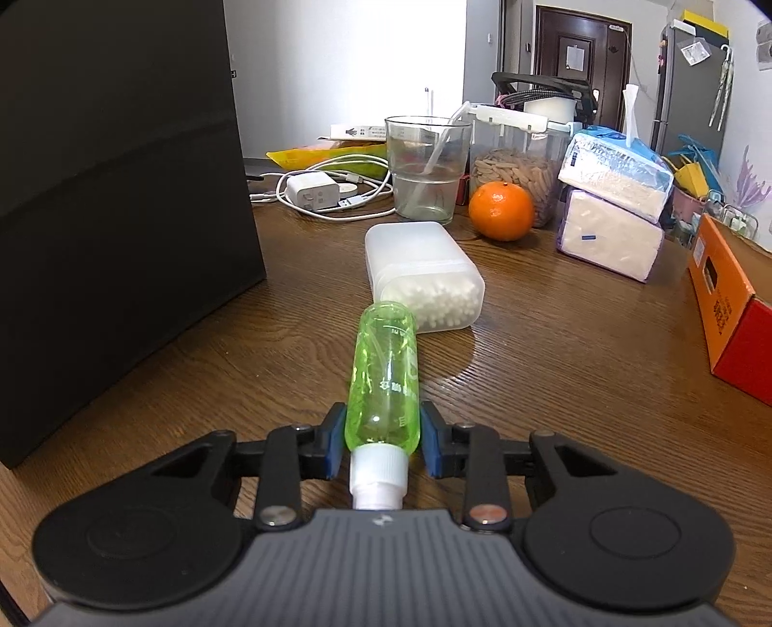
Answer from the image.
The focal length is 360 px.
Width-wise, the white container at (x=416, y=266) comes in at 67 mm.
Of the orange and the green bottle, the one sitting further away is the orange.
